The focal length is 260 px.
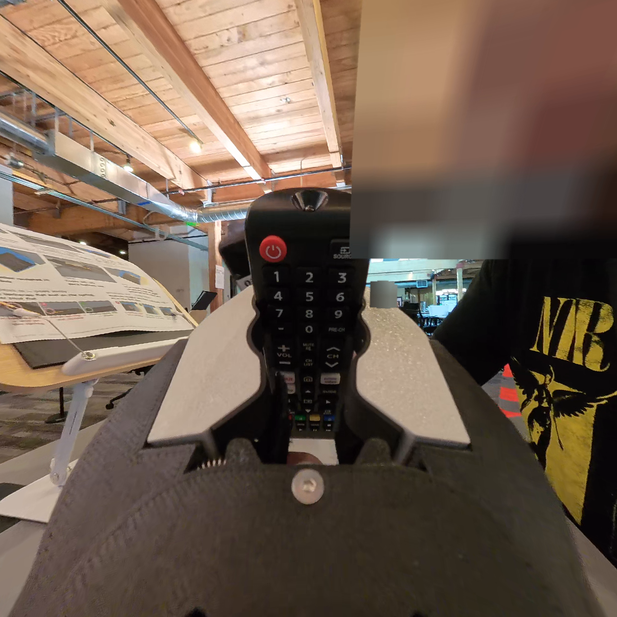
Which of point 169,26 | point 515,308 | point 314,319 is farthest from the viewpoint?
point 169,26

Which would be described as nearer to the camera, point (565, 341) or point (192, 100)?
point (565, 341)

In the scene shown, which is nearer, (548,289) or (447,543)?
(447,543)

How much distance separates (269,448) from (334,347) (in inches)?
1.95

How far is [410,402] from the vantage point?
0.069 m

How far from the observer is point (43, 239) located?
437 mm

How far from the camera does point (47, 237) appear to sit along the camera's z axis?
0.462m

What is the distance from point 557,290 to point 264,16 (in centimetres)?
311.0

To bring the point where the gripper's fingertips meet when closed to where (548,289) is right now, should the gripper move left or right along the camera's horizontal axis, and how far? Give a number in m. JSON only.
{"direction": "right", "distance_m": 0.279}

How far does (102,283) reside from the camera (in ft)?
1.396

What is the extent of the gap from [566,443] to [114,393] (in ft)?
13.882

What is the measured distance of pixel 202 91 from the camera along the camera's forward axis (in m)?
2.591

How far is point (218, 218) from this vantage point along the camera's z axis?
14.632 ft

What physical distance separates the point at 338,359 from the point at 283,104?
3849 mm

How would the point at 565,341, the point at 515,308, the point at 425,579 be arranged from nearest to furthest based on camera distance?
the point at 425,579
the point at 565,341
the point at 515,308

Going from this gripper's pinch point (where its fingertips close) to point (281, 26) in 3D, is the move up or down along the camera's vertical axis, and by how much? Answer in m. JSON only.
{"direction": "up", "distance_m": 2.421}

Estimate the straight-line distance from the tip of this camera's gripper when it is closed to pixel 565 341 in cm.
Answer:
31.5

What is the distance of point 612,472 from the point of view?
0.786 ft

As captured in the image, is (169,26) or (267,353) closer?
(267,353)

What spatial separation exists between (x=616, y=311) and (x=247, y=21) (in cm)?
321.2

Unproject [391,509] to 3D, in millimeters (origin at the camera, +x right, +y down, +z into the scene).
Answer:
(15, 36, 46)

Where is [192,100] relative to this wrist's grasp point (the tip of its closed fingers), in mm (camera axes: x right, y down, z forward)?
(-1126, -2009, 2365)

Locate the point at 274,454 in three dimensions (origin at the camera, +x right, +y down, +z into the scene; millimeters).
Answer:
(-14, 60, 107)

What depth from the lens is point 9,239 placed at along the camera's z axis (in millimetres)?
371

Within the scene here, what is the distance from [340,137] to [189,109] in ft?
6.470

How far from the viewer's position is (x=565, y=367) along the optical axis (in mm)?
284

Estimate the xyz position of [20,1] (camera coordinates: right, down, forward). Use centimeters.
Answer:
(-171.5, -182.6, 153.9)
